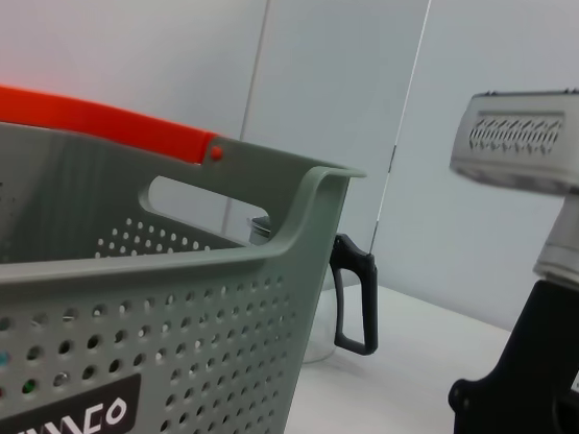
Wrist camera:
Looking at the picture, what's the actual width of the black handle located at (348, 257)? -> That'd be about 39 millimeters.
Give me the longest visible dimension of the black handle located at (348, 257). -> My estimate is 100 millimeters.
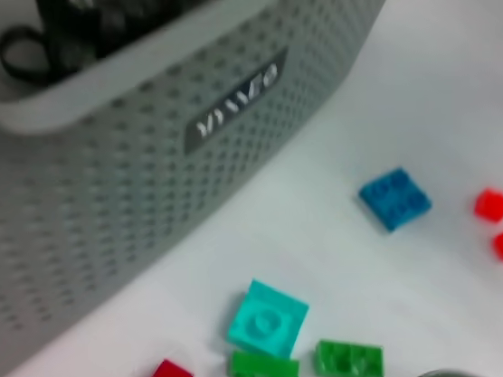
Looking at the picture, what's the actual width of the blue block located at (268, 321)? -> That'd be about 31 millimeters.
